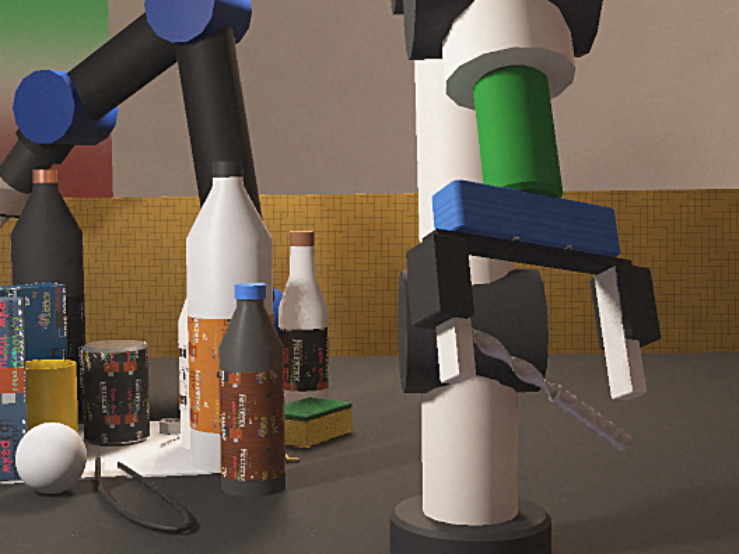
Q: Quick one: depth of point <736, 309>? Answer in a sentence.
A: The camera depth at point <736, 309> is 1931 millimetres.
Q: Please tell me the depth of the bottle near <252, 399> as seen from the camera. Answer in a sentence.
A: From the lens, the bottle near <252, 399> is about 1058 millimetres away.
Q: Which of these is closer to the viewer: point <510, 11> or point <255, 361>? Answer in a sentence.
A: Of point <255, 361> and point <510, 11>, the one nearer the lens is point <510, 11>.
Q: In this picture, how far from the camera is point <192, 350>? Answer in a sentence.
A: The camera is separated from point <192, 350> by 1150 millimetres.
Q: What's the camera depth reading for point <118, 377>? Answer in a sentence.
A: Point <118, 377> has a depth from the camera of 1246 millimetres.
